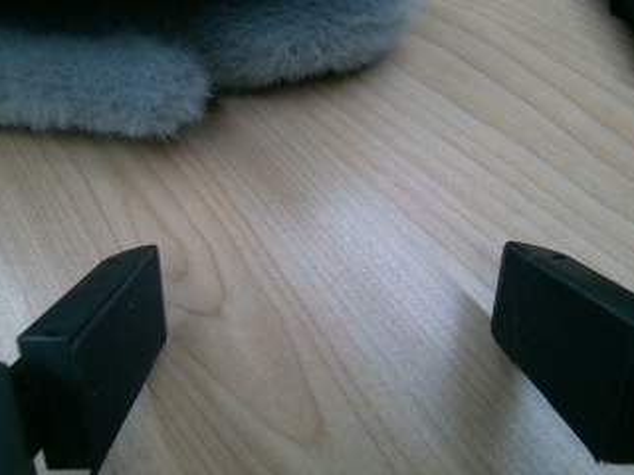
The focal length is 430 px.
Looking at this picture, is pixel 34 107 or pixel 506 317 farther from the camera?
pixel 34 107

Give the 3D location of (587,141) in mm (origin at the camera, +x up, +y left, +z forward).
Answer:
(29, -82, 136)

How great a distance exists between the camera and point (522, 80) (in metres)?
0.15

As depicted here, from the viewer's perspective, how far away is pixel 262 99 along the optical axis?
0.14 metres

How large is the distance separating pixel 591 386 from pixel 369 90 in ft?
0.35

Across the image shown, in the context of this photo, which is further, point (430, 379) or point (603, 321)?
point (430, 379)

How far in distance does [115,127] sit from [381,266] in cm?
8.1

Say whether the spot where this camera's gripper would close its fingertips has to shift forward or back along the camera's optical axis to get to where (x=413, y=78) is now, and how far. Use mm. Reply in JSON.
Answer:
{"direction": "forward", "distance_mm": 33}

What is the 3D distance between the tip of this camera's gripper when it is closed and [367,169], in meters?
0.03

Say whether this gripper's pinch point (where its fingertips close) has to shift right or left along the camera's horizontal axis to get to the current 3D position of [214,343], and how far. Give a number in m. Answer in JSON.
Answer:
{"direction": "left", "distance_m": 0.026}

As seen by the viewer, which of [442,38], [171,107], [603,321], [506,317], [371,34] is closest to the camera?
[603,321]

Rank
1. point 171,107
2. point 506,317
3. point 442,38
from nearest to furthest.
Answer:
point 506,317 < point 171,107 < point 442,38

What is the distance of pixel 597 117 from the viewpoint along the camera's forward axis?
14.0 centimetres

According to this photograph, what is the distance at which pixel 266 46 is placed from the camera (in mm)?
124

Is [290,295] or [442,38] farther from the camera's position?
[442,38]

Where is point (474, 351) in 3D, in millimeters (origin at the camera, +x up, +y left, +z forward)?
(-26, -36, 102)

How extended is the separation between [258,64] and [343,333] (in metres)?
0.08

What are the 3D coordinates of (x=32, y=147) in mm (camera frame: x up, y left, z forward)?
(27, 86, 124)

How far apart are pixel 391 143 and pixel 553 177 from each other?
47 millimetres

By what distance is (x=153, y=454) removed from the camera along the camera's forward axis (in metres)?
0.09

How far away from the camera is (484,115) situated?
13.9 centimetres

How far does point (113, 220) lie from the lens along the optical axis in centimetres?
11.3

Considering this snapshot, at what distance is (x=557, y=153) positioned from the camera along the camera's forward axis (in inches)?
5.22

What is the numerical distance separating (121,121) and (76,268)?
41mm

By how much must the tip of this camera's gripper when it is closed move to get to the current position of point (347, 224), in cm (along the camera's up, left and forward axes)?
(1.0, -0.6, 0.4)

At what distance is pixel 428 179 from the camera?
0.13 meters

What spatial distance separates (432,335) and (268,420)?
43mm
